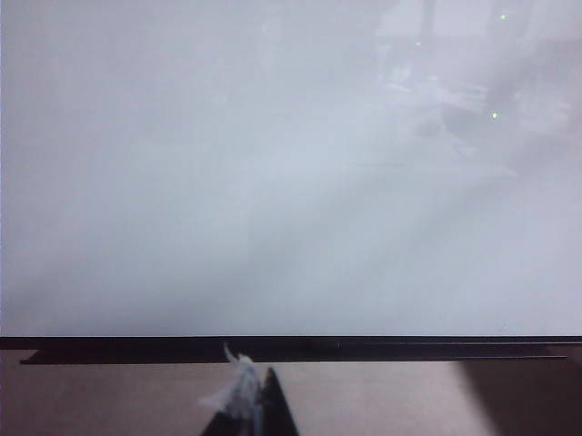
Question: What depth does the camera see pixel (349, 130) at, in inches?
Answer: 14.7

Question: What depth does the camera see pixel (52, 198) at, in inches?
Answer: 14.4

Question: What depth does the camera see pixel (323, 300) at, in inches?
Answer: 17.3

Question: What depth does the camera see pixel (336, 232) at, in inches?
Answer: 16.2

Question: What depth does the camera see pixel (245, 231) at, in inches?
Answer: 15.7

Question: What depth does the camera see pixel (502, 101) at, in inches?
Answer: 15.0

